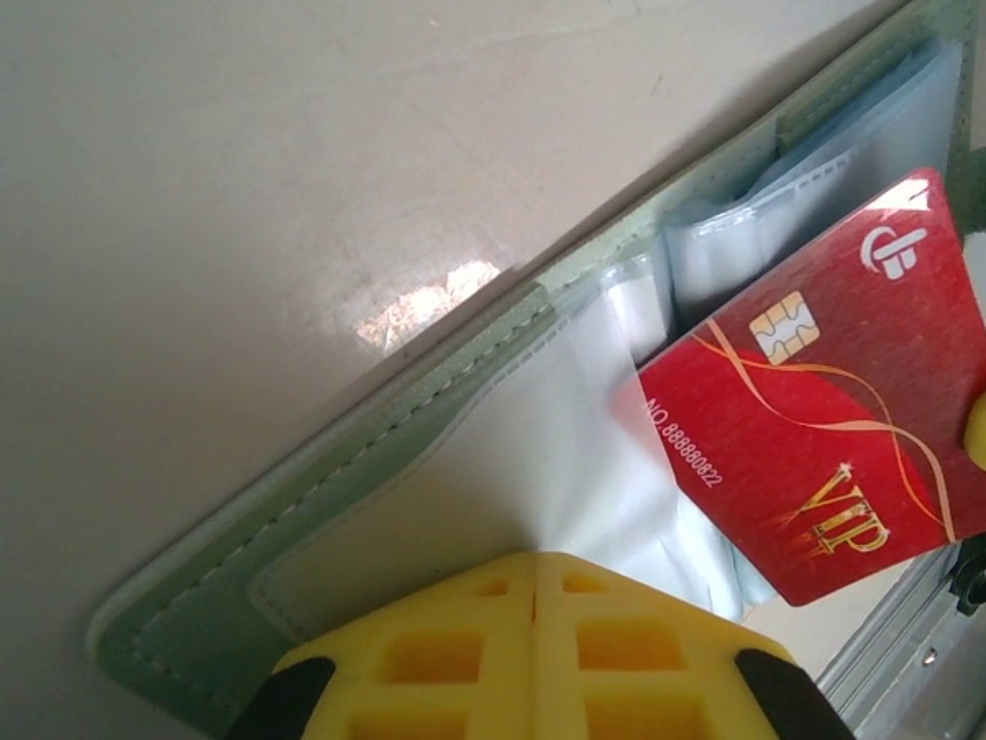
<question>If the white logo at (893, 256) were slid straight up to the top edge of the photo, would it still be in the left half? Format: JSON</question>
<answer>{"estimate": "no"}</answer>
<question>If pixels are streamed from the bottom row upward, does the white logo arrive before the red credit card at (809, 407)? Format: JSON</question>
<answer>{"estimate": "no"}</answer>
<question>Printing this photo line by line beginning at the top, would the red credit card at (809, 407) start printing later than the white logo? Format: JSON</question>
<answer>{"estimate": "yes"}</answer>
